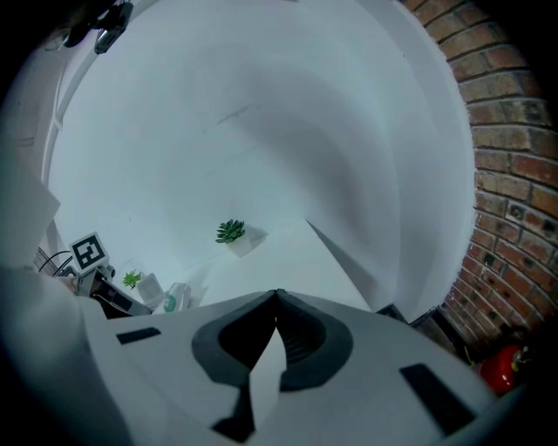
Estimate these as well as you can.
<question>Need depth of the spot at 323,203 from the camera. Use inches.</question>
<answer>12.5 inches</answer>
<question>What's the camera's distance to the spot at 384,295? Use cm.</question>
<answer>46.5 centimeters</answer>
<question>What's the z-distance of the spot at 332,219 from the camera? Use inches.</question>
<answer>13.1 inches</answer>
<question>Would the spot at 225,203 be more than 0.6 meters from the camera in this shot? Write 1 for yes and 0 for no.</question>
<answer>0</answer>
